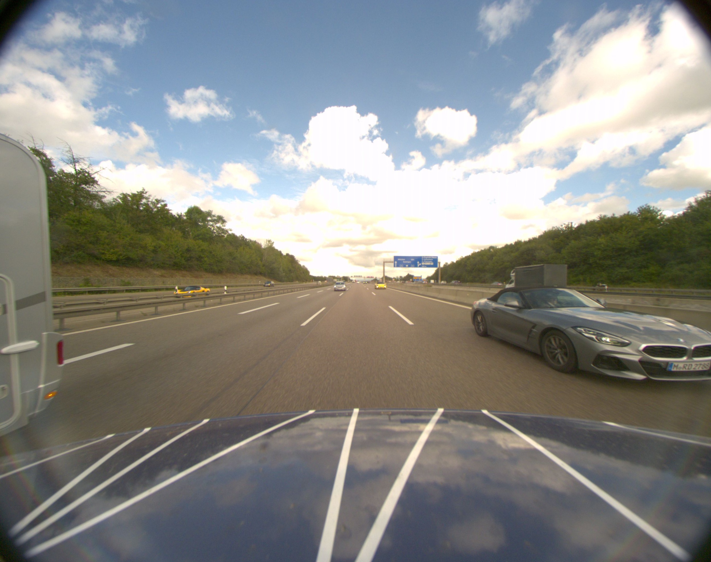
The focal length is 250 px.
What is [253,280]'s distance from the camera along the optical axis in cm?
6609

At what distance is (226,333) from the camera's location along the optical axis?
8.29m

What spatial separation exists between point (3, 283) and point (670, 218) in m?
83.6

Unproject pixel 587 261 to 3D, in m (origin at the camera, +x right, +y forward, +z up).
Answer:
(52.13, 56.55, 5.13)

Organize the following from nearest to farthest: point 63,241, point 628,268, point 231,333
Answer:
point 63,241 < point 231,333 < point 628,268

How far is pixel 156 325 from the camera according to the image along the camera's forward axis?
10139 mm

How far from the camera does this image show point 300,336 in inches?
300

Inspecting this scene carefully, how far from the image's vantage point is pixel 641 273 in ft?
149

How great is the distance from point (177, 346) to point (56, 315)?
195 inches

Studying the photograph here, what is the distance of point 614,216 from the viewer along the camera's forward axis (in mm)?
62728

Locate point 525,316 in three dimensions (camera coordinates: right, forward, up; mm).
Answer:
(4076, 6037, -795)

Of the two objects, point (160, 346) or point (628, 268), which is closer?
point (160, 346)

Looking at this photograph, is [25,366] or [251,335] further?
[251,335]

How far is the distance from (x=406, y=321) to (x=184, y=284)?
138 ft

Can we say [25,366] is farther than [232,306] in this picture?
No

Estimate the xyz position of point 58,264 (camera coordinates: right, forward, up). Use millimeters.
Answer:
(-2767, 2316, 179)

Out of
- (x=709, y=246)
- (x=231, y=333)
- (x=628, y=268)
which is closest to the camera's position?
(x=231, y=333)

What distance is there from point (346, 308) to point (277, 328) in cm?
627

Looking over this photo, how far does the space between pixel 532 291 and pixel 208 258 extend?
54197 millimetres

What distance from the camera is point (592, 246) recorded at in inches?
2261

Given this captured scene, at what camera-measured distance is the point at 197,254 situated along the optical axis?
46503 millimetres

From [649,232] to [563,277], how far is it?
149ft

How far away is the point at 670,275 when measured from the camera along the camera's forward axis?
39871mm
